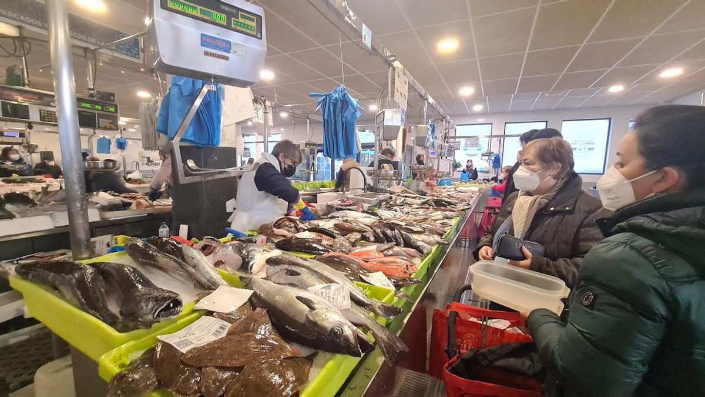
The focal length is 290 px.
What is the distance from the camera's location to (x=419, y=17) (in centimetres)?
468

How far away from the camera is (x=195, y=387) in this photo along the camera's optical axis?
2.39 ft

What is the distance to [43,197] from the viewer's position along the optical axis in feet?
10.0

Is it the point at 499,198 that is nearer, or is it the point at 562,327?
the point at 562,327

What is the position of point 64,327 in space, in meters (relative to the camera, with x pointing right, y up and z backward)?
(-1.03, -0.46, -1.03)

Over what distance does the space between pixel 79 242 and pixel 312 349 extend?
1332 millimetres

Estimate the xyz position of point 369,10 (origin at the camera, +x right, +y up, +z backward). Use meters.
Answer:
(0.26, 2.93, -4.54)

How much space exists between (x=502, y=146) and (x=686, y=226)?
1405 cm

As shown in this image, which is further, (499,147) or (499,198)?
(499,147)

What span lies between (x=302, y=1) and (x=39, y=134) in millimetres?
13177

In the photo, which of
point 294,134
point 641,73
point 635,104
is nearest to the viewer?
point 641,73

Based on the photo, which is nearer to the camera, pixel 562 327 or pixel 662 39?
pixel 562 327

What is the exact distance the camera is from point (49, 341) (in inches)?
80.5

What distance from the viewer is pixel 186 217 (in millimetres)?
3361

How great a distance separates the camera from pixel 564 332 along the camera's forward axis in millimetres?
1103

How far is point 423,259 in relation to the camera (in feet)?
6.58

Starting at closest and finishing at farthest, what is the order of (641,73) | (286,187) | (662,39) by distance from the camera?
(286,187), (662,39), (641,73)

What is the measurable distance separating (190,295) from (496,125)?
1486cm

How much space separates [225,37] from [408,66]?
20.1 feet

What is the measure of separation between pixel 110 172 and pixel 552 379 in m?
5.79

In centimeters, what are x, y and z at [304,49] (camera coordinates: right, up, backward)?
(-100, 311, -604)

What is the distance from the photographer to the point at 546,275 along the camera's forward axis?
6.21 ft

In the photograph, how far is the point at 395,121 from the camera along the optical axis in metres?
4.68
